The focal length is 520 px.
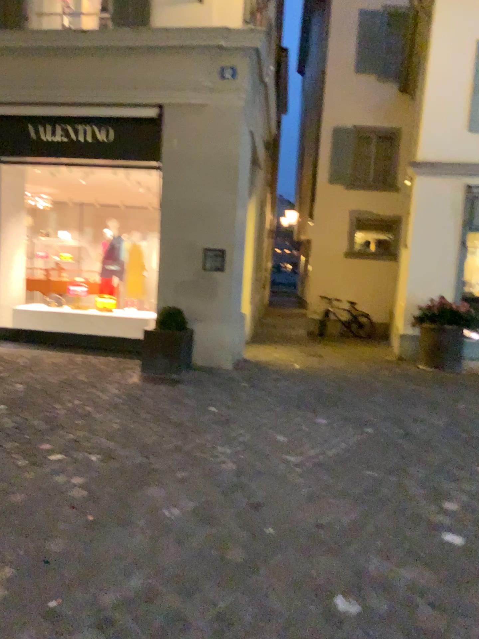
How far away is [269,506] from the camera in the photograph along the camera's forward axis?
274cm

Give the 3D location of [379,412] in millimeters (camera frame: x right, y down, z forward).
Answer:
(1283, 906, 4777)

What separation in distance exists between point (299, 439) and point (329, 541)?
1.41 m

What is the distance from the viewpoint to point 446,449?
3.88 m

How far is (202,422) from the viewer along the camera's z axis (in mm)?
4098

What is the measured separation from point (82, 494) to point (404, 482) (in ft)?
6.17

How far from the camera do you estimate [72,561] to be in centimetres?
218

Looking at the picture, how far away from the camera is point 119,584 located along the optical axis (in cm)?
205

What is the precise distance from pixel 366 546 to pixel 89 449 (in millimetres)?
1850

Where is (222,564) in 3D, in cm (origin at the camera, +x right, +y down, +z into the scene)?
(-7, 106, 222)

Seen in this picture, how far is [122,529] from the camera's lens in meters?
2.45

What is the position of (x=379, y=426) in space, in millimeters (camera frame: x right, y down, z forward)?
(1156, 939, 4305)

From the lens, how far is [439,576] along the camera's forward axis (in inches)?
87.1

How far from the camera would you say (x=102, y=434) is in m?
3.69

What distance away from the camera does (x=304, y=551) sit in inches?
92.3
